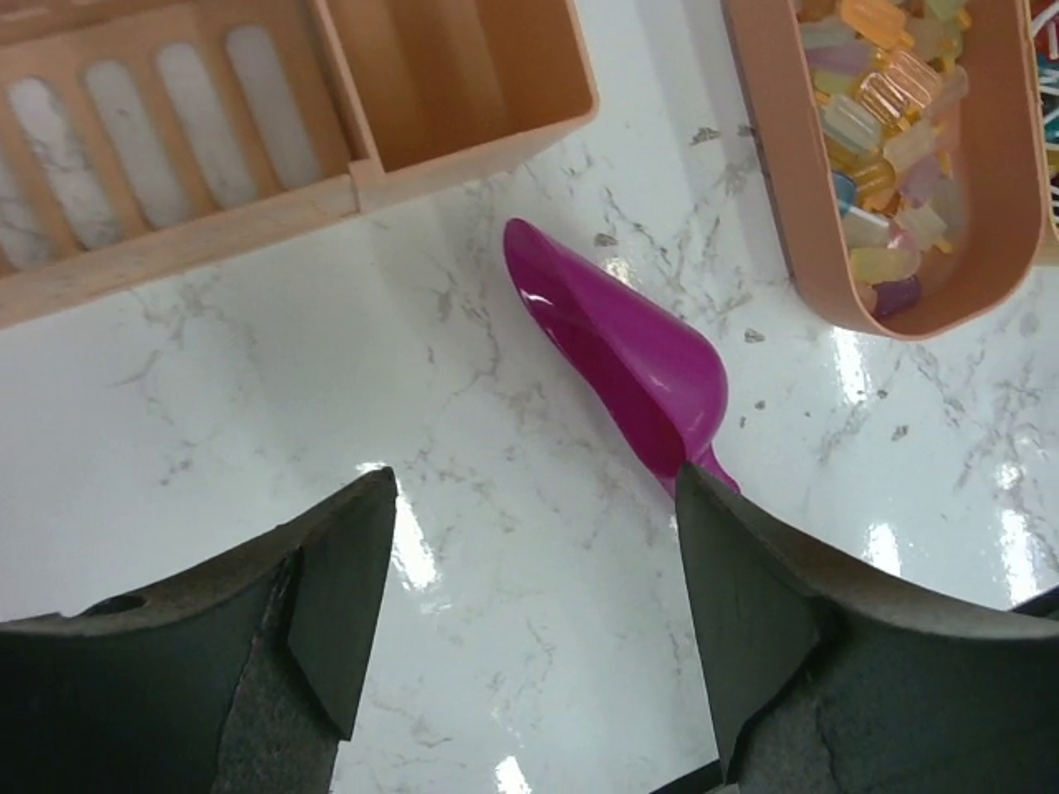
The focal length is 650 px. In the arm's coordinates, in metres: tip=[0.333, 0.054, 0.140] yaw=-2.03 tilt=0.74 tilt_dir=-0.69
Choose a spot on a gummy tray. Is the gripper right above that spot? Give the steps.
Gummy tray: at (1001, 153)
Spot straight below the gripper: (474, 394)
Offset right in the picture ≈ 0.231 m
Offset up in the picture ≈ 0.101 m
Picture right, in the arm's axes = (cos(yaw), sin(yaw)) = (cos(-2.03), sin(-2.03)) = (-0.443, -0.896)
Picture up, in the arm's axes = (-sin(yaw), cos(yaw)) = (0.896, -0.443)
Move = offset right × picture right + offset up × picture up = 0.231 × (-0.443, -0.896) + 0.101 × (0.896, -0.443) = (-0.012, -0.252) m
New position = tip + move = (0.333, 0.054) + (-0.012, -0.252) = (0.321, -0.198) m
Distance to move = √((-0.012)² + (-0.252)²) = 0.252 m
Lined up (within 0.02 m)? 0.252 ≥ 0.02, so no
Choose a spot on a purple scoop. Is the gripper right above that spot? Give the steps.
Purple scoop: at (659, 379)
Spot straight below the gripper: (474, 394)
Offset right in the picture ≈ 0.062 m
Offset up in the picture ≈ 0.010 m
Picture right, in the arm's axes = (cos(yaw), sin(yaw)) = (cos(-2.03), sin(-2.03)) = (-0.443, -0.896)
Picture up, in the arm's axes = (-sin(yaw), cos(yaw)) = (0.896, -0.443)
Move = offset right × picture right + offset up × picture up = 0.062 × (-0.443, -0.896) + 0.010 × (0.896, -0.443) = (-0.019, -0.060) m
New position = tip + move = (0.333, 0.054) + (-0.019, -0.060) = (0.314, -0.006) m
Distance to move = √((-0.019)² + (-0.060)²) = 0.063 m
Lined up (within 0.02 m)? 0.063 ≥ 0.02, so no
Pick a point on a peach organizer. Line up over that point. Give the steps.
Peach organizer: at (421, 98)
Spot straight below the gripper: (474, 394)
Offset right in the picture ≈ -0.019 m
Offset up in the picture ≈ 0.115 m
Picture right, in the arm's axes = (cos(yaw), sin(yaw)) = (cos(-2.03), sin(-2.03)) = (-0.443, -0.896)
Picture up, in the arm's axes = (-sin(yaw), cos(yaw)) = (0.896, -0.443)
Move = offset right × picture right + offset up × picture up = -0.019 × (-0.443, -0.896) + 0.115 × (0.896, -0.443) = (0.111, -0.034) m
New position = tip + move = (0.333, 0.054) + (0.111, -0.034) = (0.444, 0.020) m
Distance to move = √(0.111² + (-0.034)²) = 0.116 m
Lined up already (within 0.02 m)? 0.116 ≥ 0.02, so no
